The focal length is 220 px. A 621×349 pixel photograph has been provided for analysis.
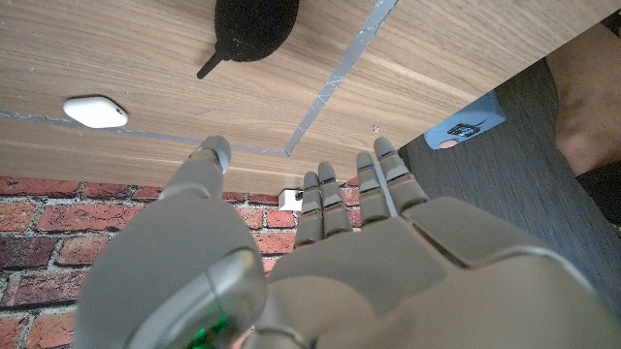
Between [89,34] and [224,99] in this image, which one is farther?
[224,99]

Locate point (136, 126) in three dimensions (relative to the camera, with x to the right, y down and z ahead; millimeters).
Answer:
(-260, -76, 331)

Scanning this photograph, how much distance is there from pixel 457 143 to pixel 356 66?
1.51 m

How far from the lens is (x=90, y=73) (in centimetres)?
24.0

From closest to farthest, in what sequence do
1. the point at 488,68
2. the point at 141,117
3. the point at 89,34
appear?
the point at 89,34 → the point at 488,68 → the point at 141,117

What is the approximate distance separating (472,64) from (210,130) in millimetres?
369

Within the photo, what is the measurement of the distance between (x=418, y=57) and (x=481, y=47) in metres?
0.07

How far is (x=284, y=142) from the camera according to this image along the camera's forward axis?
397mm

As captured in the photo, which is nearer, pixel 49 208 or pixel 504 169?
pixel 49 208

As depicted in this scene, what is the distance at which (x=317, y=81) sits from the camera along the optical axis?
268mm

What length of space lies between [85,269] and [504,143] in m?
1.75

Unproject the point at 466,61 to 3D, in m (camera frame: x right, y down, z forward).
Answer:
(0.187, -0.127, 0.252)

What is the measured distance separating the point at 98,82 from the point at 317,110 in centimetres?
26.8

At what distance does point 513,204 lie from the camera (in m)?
1.11

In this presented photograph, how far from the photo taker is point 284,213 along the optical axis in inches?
26.93

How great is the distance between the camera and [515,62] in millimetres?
257

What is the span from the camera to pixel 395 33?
0.710 ft

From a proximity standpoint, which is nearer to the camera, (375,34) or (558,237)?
(375,34)

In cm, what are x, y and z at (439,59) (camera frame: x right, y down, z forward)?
(15.3, -12.7, 24.7)

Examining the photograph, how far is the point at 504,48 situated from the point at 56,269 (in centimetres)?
82.3

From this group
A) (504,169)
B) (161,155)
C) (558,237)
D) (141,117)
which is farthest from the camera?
(504,169)

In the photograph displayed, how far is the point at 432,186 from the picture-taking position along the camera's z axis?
159.2 cm

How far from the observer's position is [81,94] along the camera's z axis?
10.55 inches
